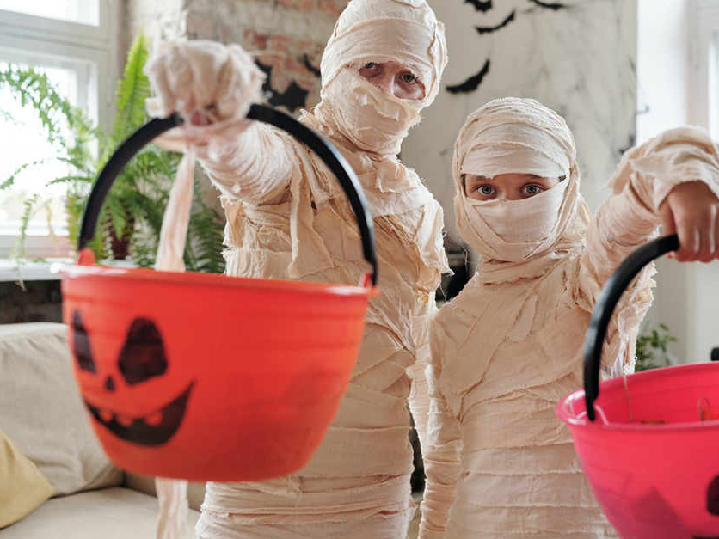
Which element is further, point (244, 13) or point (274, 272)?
point (244, 13)

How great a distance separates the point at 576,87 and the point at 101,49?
1.99m

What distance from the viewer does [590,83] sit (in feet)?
10.6

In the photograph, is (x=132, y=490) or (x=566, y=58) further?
(x=566, y=58)

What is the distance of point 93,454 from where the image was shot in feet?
8.21

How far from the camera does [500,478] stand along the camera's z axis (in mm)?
1034

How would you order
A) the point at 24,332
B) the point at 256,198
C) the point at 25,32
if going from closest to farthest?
the point at 256,198 → the point at 24,332 → the point at 25,32

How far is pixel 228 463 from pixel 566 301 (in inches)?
23.1

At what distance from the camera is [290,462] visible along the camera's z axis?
65 centimetres

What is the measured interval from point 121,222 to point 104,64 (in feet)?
2.70

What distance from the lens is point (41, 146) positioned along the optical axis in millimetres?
3044

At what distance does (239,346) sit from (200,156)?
0.73 feet

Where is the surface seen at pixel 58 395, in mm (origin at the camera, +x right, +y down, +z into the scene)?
(-911, 384, 2467)

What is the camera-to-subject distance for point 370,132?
1.13 m

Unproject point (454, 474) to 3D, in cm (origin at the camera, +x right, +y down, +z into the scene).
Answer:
(14, 30, 114)

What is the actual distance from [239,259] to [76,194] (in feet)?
6.46

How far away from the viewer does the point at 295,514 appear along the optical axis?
104 cm

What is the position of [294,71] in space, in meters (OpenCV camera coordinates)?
(-0.29, -0.90, 3.55)

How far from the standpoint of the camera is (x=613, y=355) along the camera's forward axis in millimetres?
1013

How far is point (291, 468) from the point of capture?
0.66m

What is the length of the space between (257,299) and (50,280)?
267cm

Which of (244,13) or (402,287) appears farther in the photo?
(244,13)

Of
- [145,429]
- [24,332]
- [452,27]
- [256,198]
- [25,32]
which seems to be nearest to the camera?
[145,429]
